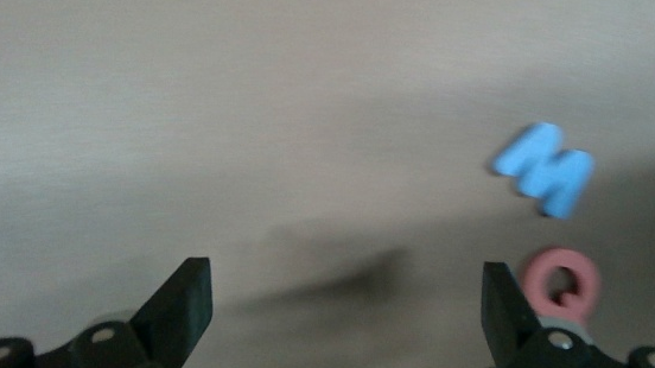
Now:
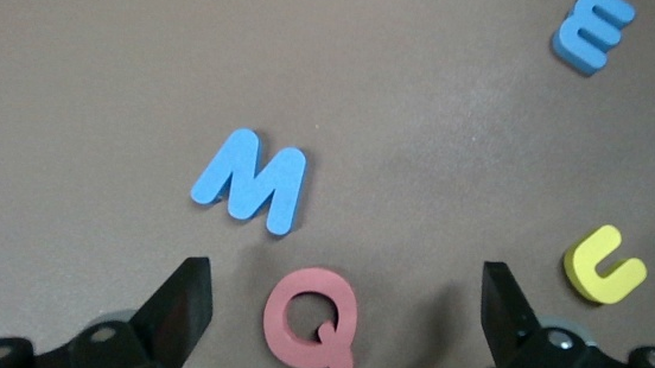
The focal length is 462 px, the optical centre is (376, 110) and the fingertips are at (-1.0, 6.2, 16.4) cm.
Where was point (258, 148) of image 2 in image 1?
[562, 146]
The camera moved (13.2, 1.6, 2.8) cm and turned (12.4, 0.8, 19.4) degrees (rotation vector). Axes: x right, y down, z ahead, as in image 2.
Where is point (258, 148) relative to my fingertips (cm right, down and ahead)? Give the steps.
In image 1: (562, 146)
Lens distortion: small
Corrected for the turn = (562, 146) rotated by (-12.4, -0.8, -19.4) degrees = (578, 182)
Parallax in x = 578 - 258 = 320 px
Pixels from centre = 578 - 376 = 202 px
Depth = (focal length * move right - pixels from centre * move ahead) / parallax = (462 * 13.2 - 202 * 2.8) / 320 = (6098.4 - 565.6) / 320 = 5532.8 / 320 = 17.3 cm
Right of the camera = (x - centre x) * depth / focal length = (258 - 376) * 17.3 / 462 = -4.4 cm
Down from the camera = (y - centre y) * depth / focal length = (148 - 110) * 17.3 / 462 = 1.4 cm
From the fingertips = (right, down, depth) - fingertips = (-4.4, 1.4, 17.3) - (-1.0, 6.2, 16.4) = (-3.4, -4.8, 0.9) cm
If I closed now, would that point be between the fingertips? no
